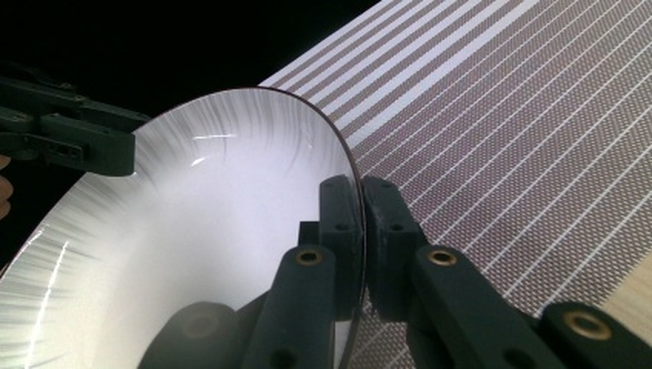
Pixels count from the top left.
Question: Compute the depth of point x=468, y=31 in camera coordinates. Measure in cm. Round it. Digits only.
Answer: 28

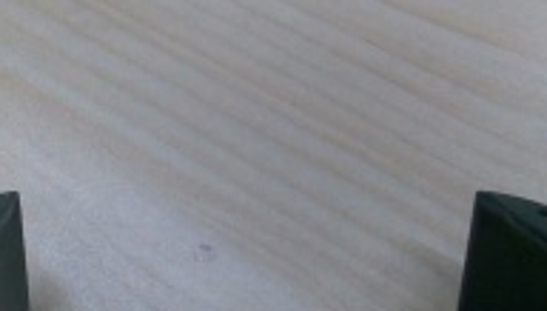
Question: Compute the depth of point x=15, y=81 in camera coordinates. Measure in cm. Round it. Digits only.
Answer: 12

